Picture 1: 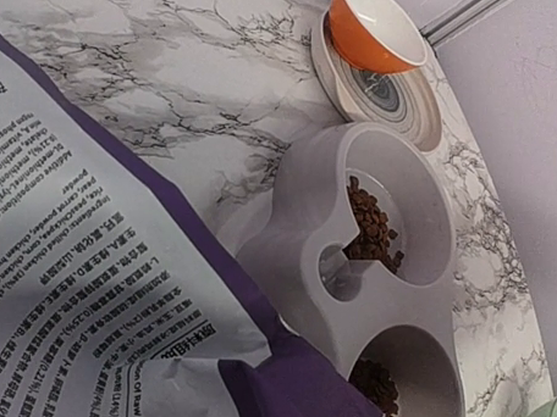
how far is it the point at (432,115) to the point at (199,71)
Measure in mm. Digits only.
290
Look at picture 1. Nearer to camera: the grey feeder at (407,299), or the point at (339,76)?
grey feeder at (407,299)
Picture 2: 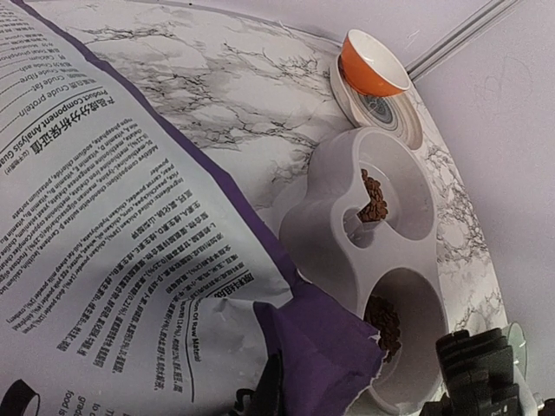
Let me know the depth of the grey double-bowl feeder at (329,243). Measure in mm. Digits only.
213
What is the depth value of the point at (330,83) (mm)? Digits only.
367
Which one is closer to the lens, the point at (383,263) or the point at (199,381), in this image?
point at (199,381)
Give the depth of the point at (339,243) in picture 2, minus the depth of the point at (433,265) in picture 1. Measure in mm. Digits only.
-99
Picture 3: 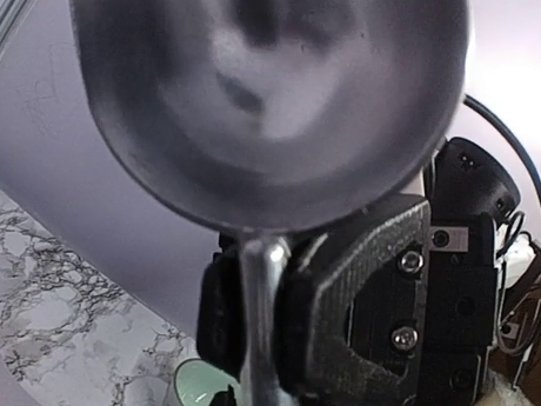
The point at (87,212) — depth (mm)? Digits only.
619
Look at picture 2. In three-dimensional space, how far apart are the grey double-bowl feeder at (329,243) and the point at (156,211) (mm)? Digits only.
139
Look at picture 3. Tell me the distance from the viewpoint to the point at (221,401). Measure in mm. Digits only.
84
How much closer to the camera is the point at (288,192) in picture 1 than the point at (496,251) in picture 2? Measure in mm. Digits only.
233
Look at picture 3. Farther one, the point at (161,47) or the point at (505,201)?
point at (505,201)
